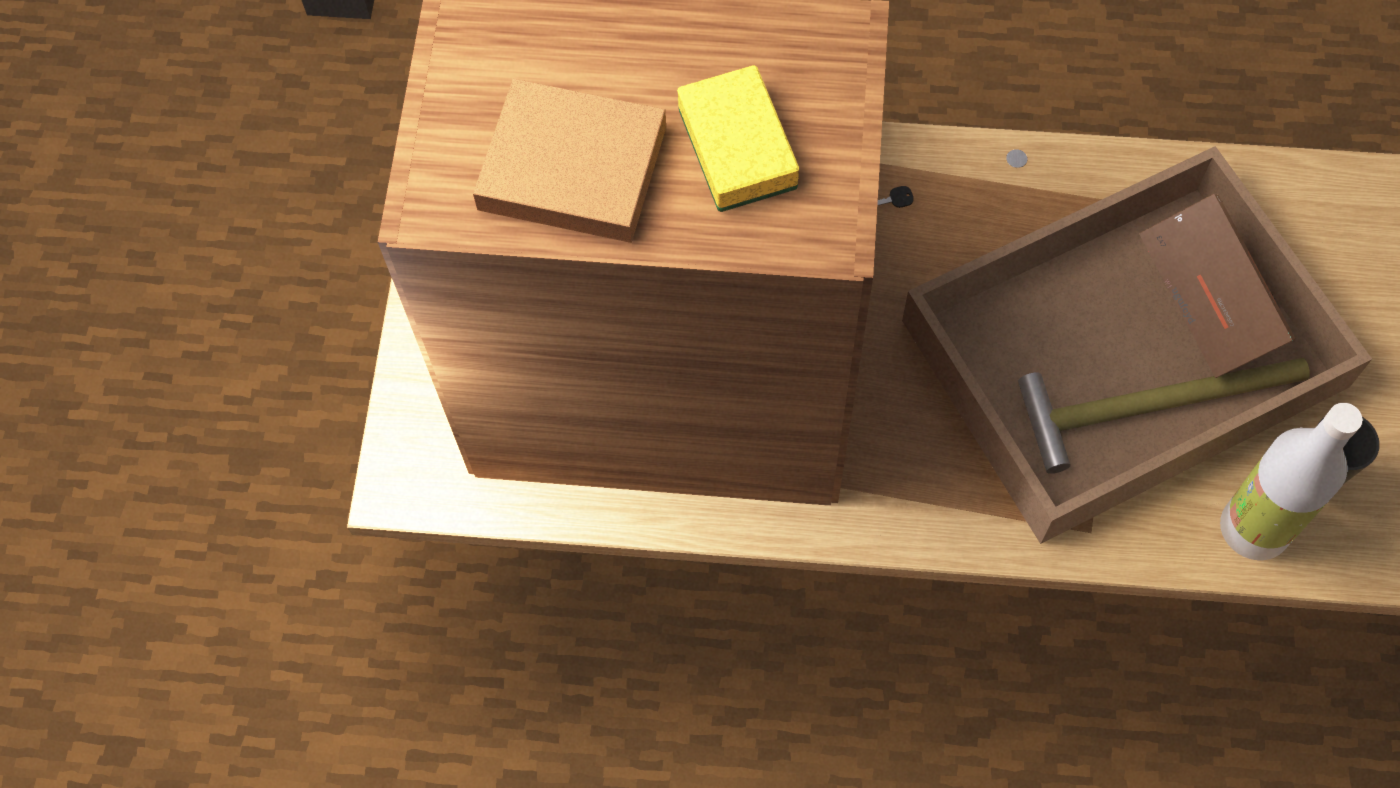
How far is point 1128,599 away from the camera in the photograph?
97.42 inches

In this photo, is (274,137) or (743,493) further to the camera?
(274,137)

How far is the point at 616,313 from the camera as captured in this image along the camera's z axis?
4.922 feet

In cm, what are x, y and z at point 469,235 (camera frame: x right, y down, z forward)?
(-18.9, -13.0, 142.8)

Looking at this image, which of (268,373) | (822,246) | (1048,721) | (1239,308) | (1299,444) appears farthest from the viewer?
(268,373)

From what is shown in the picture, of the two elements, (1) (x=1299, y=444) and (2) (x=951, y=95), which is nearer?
(1) (x=1299, y=444)

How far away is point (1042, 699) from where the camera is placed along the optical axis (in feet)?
7.937

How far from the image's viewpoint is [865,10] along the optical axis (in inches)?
59.45

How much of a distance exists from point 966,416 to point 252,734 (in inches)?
44.91

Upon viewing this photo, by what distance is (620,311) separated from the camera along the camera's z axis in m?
1.496

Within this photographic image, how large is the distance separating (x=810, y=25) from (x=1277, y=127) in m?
1.527

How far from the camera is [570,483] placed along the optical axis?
1.899 metres

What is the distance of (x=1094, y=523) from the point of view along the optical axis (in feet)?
6.150

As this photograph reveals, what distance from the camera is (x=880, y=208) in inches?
80.13

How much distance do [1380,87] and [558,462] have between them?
1678 millimetres

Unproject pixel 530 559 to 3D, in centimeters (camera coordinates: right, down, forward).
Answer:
(-24.5, 23.9, 251.6)

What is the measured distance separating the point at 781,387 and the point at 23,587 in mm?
1416
